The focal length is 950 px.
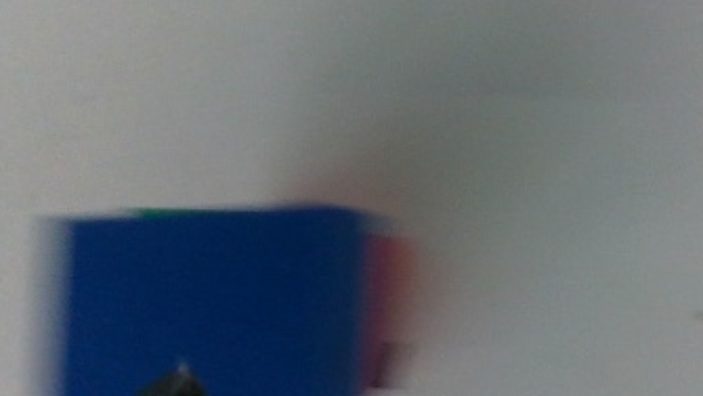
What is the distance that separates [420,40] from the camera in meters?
0.338

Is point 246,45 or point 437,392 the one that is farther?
point 246,45

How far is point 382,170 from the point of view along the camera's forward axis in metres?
0.335

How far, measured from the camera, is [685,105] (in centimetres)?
31.9

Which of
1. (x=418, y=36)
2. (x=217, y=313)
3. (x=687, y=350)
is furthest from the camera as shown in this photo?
(x=418, y=36)

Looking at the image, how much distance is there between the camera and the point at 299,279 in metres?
0.184

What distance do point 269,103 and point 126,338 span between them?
170 mm

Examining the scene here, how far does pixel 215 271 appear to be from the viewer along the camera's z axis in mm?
185

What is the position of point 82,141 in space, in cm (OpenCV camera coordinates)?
(-9.6, -2.0, 35.3)

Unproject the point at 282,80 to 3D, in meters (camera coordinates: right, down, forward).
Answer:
(-0.025, -0.042, 0.345)

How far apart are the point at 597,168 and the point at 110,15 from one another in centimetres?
18.4

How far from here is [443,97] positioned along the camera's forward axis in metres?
0.334

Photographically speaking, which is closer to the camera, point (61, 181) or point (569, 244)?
point (569, 244)

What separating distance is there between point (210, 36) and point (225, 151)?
0.043 meters

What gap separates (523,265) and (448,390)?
0.051 metres

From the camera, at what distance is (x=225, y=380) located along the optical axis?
0.183 metres

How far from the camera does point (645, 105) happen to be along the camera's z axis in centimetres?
32.2

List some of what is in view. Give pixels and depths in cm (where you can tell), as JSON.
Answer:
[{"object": "blue cube", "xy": [204, 340], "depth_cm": 18.4}, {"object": "red cube", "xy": [389, 296]}]
